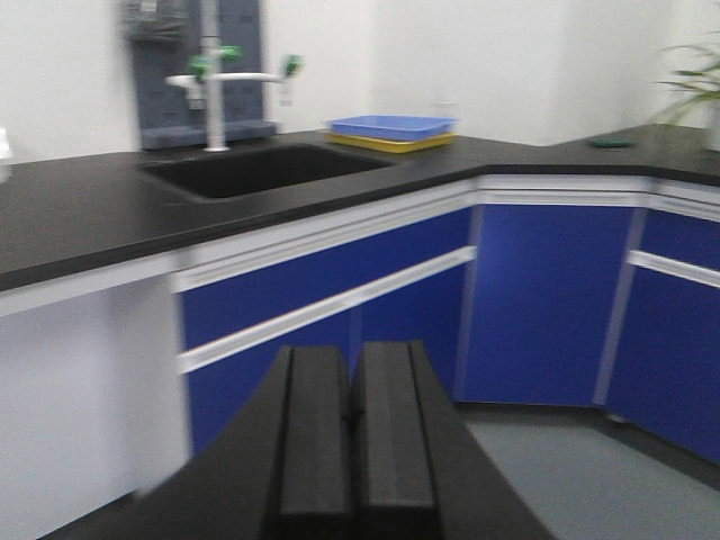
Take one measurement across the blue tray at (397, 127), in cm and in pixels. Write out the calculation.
True size ≈ 33.0 cm
Opposite edges: (330, 125), (449, 129)
Apparent size = sqrt((449 - 330)^2 + (129 - 125)^2) = 119 px
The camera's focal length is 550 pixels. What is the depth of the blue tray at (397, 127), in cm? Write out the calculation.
Depth = focal length * true size / apparent size = 550 * 33.0 / 119 = 152.5 cm
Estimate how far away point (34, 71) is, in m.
1.310
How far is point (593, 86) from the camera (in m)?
1.593
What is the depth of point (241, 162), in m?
1.470
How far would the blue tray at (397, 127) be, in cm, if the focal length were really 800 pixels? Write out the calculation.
Depth = focal length * true size / apparent size = 800 * 33.0 / 119 = 221.8 cm
